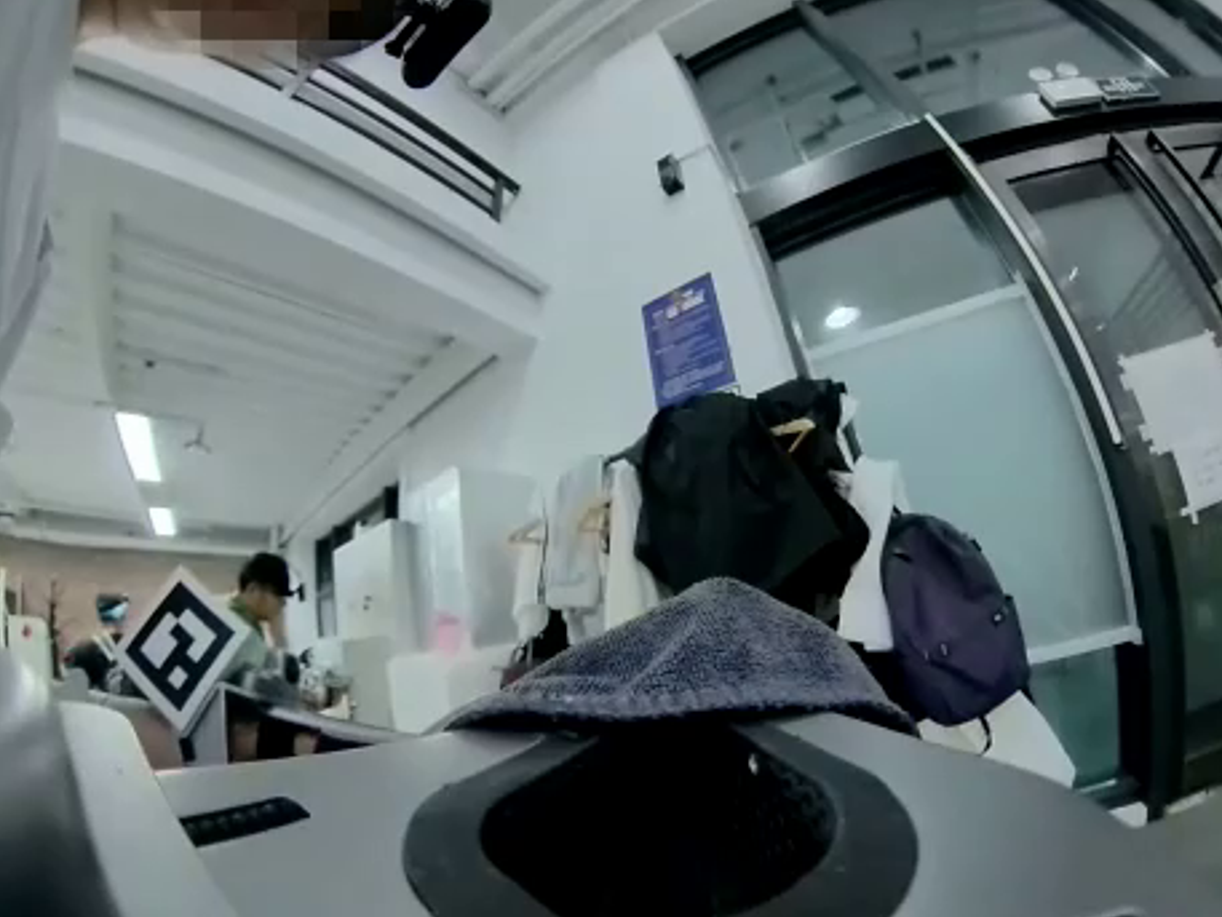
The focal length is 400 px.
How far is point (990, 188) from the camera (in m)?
1.054
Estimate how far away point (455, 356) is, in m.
2.055
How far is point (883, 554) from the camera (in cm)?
69.0
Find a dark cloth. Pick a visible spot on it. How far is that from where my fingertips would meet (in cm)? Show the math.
Where the fingertips would meet: pixel (648, 684), depth ≈ 10.7 cm
Dark cloth: pixel (734, 503), depth ≈ 75.4 cm
Ahead = object depth − fingertip depth = 75.4 − 10.7 = 64.7 cm
Right of the fingertips ≈ 12.0 cm
Down from the fingertips ≈ -3.6 cm
Distance = √(ahead² + right² + down²) = √(64.7² + 12.0² + (-3.6)²) = 65.9 cm
